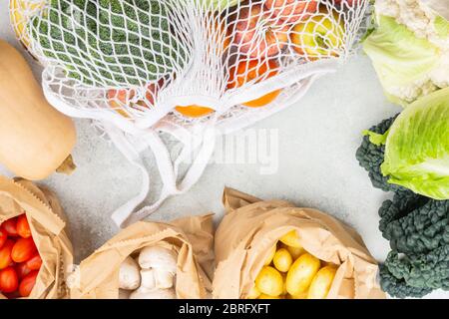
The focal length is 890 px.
Operator: Need depth of the yellow potato seen at x=301, y=274 from the camera.
(1) 0.315 m
(2) 0.483 m
(3) 0.742 m
(4) 1.138 m
Robot: 4
Operator: Find the depth of the orange seen at x=252, y=74.
(1) 0.599 m
(2) 1.843 m
(3) 1.050 m
Robot: 3
Operator: Quick one: the white mushroom seen at x=153, y=294 nearer the lens than point x=86, y=45?
(1) No
(2) Yes
Robot: 1
Operator: So how far is the white mushroom seen at x=153, y=294 from the brown paper bag seen at x=270, y=226?
(1) 0.330 m
(2) 0.601 m
(3) 0.181 m
Robot: 3
Operator: I'm checking: the brown paper bag seen at x=270, y=226 further than 0.5 m from the camera?
(1) No
(2) Yes
Robot: 2
Operator: Is it point x=122, y=29 or point x=85, y=239 that's farther from the camera?
(1) point x=85, y=239
(2) point x=122, y=29
Robot: 1
Operator: Under 0.5 m from the camera, point x=397, y=246?
(1) No
(2) Yes
Robot: 1
